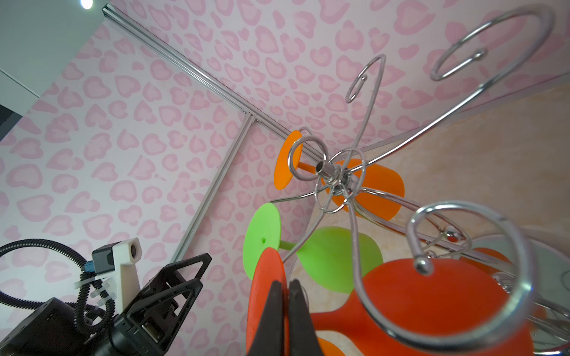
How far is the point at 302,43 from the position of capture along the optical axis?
19.86 inches

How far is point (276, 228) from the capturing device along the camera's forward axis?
0.656 feet

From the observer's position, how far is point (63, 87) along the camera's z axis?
0.614m

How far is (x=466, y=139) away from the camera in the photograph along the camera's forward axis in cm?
41.9

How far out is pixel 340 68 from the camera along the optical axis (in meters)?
0.521

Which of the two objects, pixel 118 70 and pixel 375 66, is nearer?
pixel 375 66

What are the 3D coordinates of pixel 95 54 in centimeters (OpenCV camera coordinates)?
(-61.5, -38.3, 65.2)

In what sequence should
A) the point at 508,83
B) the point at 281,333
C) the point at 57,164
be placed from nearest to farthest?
1. the point at 281,333
2. the point at 508,83
3. the point at 57,164

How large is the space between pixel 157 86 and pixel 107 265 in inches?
25.49

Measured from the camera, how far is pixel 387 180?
0.276 meters

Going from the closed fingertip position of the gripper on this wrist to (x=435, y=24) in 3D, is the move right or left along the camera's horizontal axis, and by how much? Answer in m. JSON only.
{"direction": "right", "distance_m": 0.279}

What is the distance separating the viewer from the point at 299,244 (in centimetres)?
26.2

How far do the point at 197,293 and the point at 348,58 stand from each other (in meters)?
0.548

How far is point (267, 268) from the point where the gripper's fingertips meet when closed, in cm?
2.1

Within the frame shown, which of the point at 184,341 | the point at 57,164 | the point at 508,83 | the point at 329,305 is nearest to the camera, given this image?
the point at 508,83

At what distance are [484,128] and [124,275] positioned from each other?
2.208 ft

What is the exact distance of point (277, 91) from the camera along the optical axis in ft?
2.262

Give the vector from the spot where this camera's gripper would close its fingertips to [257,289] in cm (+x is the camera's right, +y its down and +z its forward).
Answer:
(-1.5, 1.1, 2.5)

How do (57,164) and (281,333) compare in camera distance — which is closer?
(281,333)

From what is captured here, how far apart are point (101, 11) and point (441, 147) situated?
108.4cm

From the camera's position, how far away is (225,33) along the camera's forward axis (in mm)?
579

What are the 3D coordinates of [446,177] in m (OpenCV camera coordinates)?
(0.343, -0.003, 0.418)

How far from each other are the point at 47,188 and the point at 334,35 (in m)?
0.877

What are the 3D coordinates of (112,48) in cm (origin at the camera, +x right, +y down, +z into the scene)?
(-57.4, -41.3, 67.0)

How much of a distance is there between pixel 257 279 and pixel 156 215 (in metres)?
0.692

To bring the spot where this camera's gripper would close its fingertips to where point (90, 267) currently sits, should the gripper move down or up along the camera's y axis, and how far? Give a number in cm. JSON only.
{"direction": "down", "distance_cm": 6.3}

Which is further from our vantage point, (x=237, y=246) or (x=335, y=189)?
(x=237, y=246)
